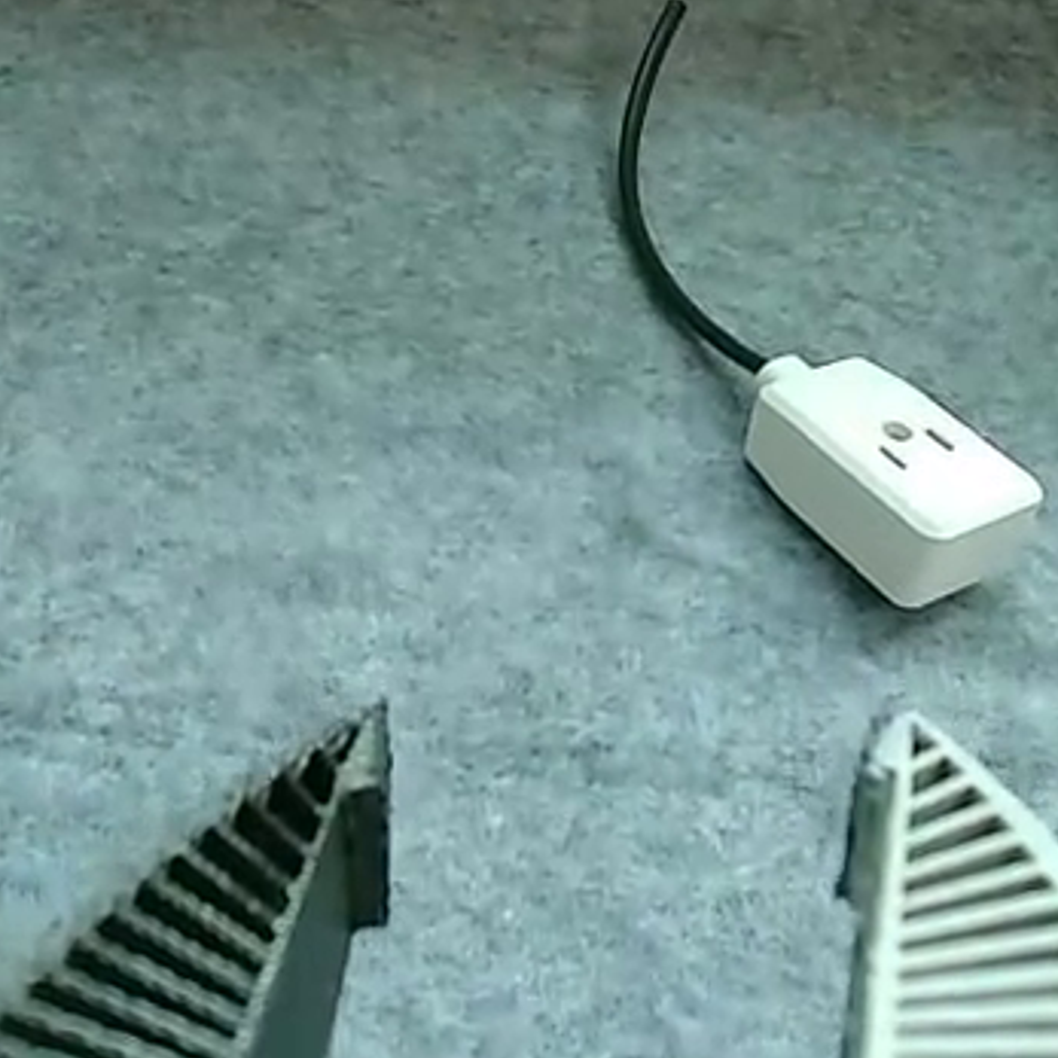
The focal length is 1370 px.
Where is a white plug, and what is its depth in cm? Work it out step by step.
Position in the image: (864, 458)
Endpoints: (756, 383), (1001, 569)
Span in pixels = √((1001 − 756)² + (569 − 383)²) = 308 px
True span ≈ 5.5 cm
Depth = focal length × true span ÷ span in pixels = 1370 × 5.5 ÷ 308 = 24.5 cm
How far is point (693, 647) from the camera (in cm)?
24.0
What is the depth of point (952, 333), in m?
0.306
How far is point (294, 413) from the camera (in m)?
0.262
